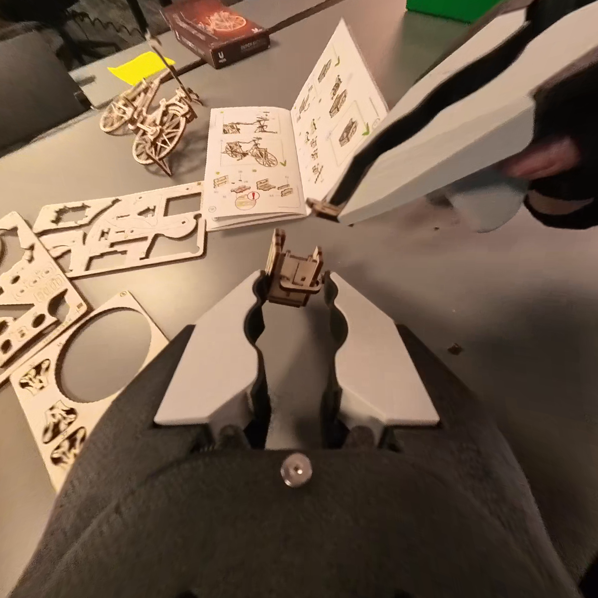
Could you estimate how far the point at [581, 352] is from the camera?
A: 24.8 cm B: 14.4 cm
B: 14.4 cm
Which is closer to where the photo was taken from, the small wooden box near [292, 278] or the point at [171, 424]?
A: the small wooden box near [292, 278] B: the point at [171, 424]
B: the point at [171, 424]
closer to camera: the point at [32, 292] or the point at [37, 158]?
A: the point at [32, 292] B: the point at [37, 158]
A: the point at [32, 292]
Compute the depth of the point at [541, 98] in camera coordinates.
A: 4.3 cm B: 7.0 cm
B: 7.0 cm
